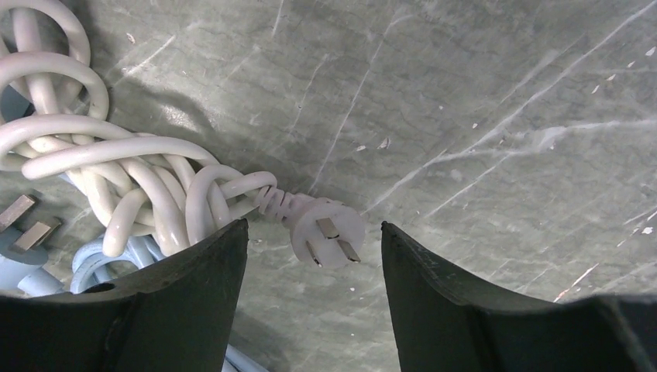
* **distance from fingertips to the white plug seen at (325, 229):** 0.6 centimetres
